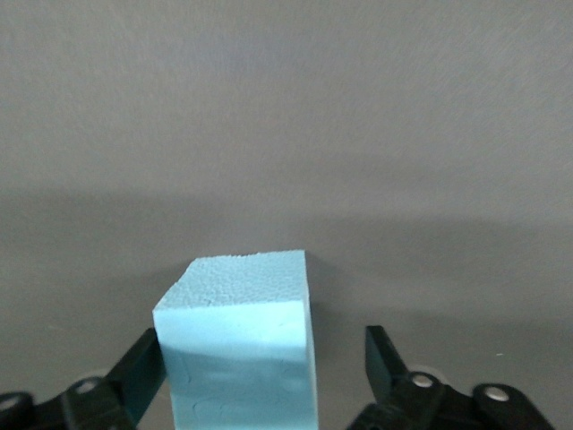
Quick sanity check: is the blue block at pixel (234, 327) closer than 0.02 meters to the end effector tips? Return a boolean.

False

